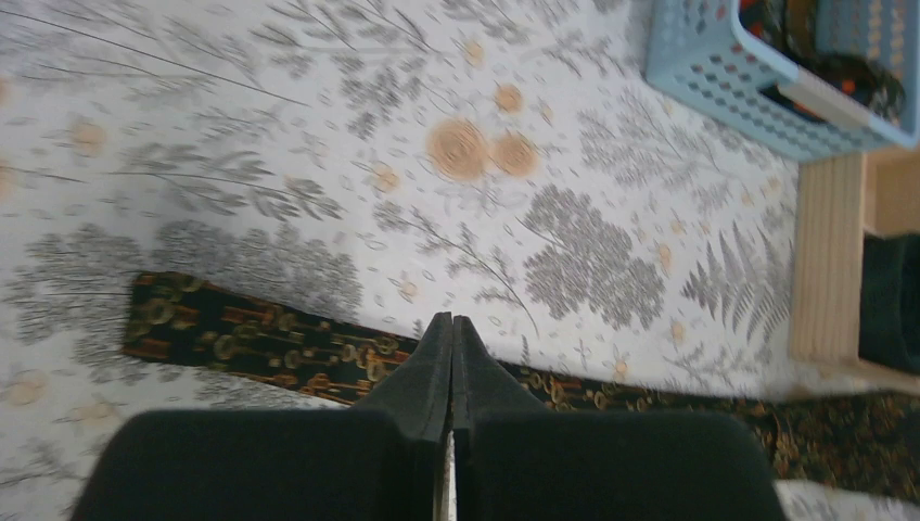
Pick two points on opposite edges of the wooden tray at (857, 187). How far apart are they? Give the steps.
Real size: about 18.3 cm
Edge pixels: (854, 154), (854, 376)
Size in the image = 376 - 154 = 222 px
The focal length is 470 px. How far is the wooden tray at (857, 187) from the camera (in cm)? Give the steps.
Depth = focal length * real size / size in the image = 470 * 18.3 / 222 = 38.7 cm
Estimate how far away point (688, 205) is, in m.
0.370
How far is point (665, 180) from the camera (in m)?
0.362
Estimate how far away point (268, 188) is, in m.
0.249
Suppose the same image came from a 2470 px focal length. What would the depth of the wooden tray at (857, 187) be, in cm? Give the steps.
Depth = focal length * real size / size in the image = 2470 * 18.3 / 222 = 203.6 cm
